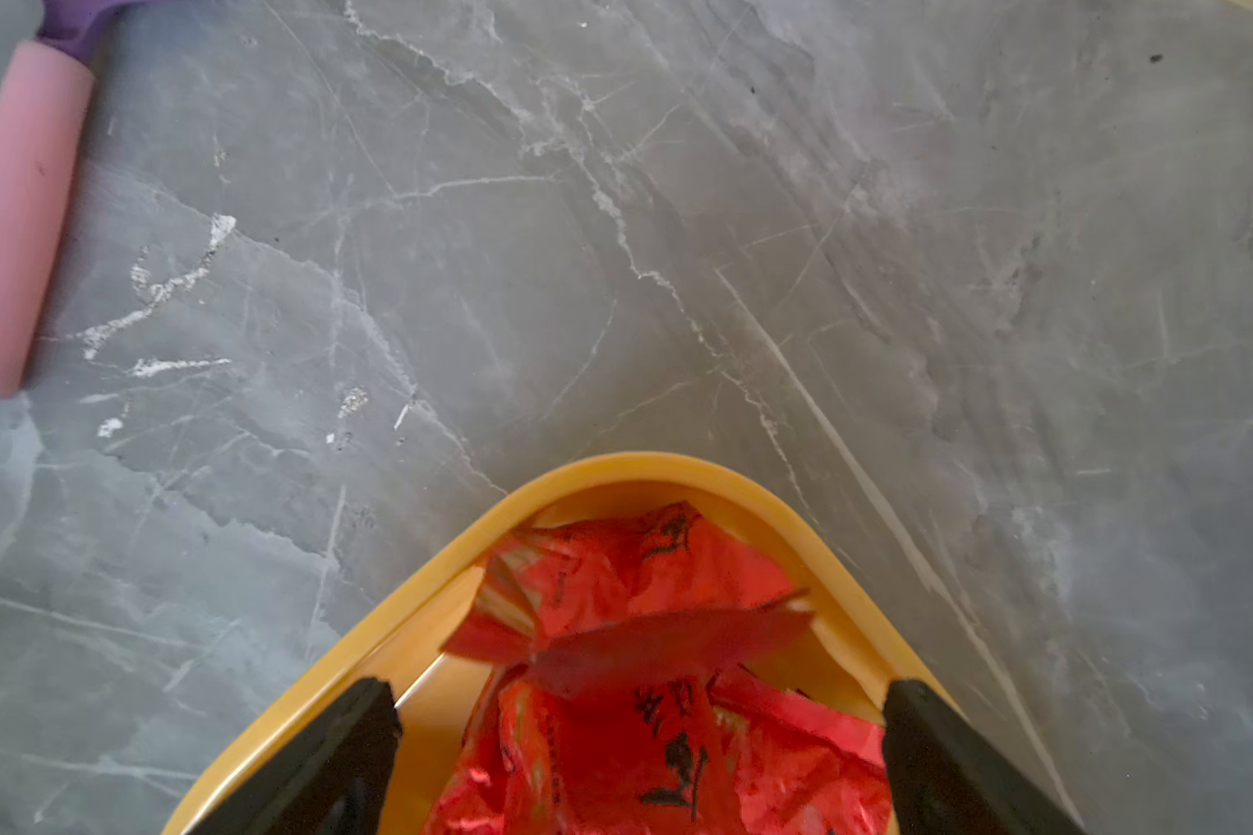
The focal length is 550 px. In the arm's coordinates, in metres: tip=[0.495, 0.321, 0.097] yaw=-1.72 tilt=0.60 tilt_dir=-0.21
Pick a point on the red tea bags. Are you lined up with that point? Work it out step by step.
Red tea bags: at (644, 750)
Going straight down, the gripper lands at: (621, 597)
Gap right in the image ≈ 0.004 m
Gap up in the image ≈ -0.019 m
Image right, in the arm's axes = (cos(yaw), sin(yaw)) = (cos(-1.72), sin(-1.72)) = (-0.149, -0.989)
Image up, in the arm's axes = (-sin(yaw), cos(yaw)) = (0.989, -0.149)
Move = gap right · image right + gap up · image up = 0.004 · (-0.149, -0.989) + (-0.019) · (0.989, -0.149) = (-0.019, -0.001) m
Target = tip + move = (0.495, 0.321) + (-0.019, -0.001) = (0.476, 0.320) m
Distance to move = √((-0.019)² + (-0.001)²) = 0.019 m
Lined up (within 0.02 m)? 0.019 < 0.02, so yes
